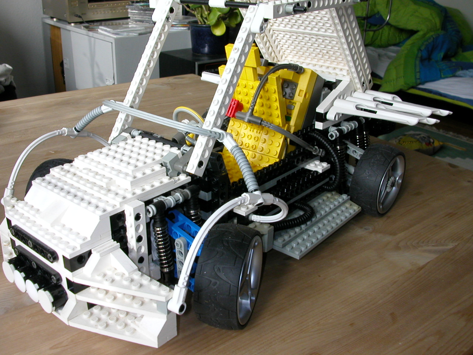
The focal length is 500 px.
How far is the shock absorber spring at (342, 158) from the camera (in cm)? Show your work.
Edges: (338, 136), (344, 193)
True size: about 5.7 cm
Size in pixels = sqrt((344 - 338)^2 + (193 - 136)^2) = 57 px
Depth = focal length * true size / size in pixels = 500 * 5.7 / 57 = 50.0 cm
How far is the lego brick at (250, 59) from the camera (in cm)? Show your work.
Edges: (225, 55), (259, 55)
True size: about 2.9 cm
Size in pixels = 259 - 225 = 34 px
Depth = focal length * true size / size in pixels = 500 * 2.9 / 34 = 42.6 cm
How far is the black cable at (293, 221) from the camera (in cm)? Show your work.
Edges: (274, 231), (306, 203)
True size: about 3.7 cm
Size in pixels = sqrt((306 - 274)^2 + (231 - 203)^2) = 43 px
Depth = focal length * true size / size in pixels = 500 * 3.7 / 43 = 43.0 cm
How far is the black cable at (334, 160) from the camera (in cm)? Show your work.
Edges: (315, 131), (332, 190)
True size: about 6.0 cm
Size in pixels = sqrt((332 - 315)^2 + (190 - 131)^2) = 61 px
Depth = focal length * true size / size in pixels = 500 * 6.0 / 61 = 49.2 cm
